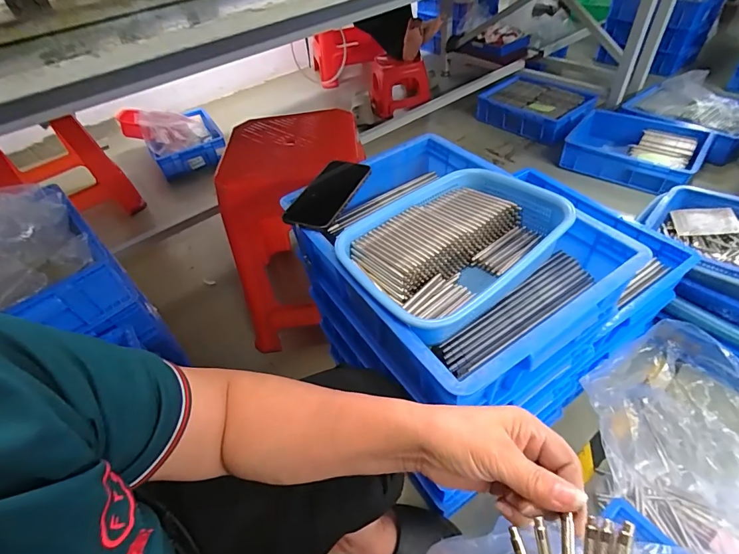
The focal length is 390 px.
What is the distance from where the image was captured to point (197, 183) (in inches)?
59.79

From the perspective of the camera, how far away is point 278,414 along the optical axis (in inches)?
13.40

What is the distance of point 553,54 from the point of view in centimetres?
205.8

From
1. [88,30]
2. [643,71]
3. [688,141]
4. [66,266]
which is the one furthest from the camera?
[643,71]

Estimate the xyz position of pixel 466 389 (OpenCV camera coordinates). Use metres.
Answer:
(0.089, 0.104, 0.357)

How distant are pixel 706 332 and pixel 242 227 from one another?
0.980m

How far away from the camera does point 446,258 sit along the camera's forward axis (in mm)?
517

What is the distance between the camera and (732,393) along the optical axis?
78.1cm

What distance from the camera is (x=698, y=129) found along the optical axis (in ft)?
4.443

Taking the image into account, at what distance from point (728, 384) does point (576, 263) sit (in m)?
0.593

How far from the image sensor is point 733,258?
77.5 centimetres

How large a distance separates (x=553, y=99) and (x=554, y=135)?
0.264 metres

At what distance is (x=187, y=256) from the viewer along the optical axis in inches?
54.64

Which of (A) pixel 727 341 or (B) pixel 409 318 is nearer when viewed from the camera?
(B) pixel 409 318

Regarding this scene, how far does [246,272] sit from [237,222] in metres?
0.130

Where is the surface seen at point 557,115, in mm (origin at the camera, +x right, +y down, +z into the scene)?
(781, -670, 1601)

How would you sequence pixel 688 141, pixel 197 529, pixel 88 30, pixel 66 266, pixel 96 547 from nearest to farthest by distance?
1. pixel 96 547
2. pixel 197 529
3. pixel 88 30
4. pixel 66 266
5. pixel 688 141

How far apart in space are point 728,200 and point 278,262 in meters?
1.135

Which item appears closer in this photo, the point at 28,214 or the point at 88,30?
the point at 88,30

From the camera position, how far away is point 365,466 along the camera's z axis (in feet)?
1.066

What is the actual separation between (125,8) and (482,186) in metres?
0.552

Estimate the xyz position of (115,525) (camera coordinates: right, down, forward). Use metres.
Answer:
(-0.144, 0.141, 0.219)

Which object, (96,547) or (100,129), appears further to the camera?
(100,129)
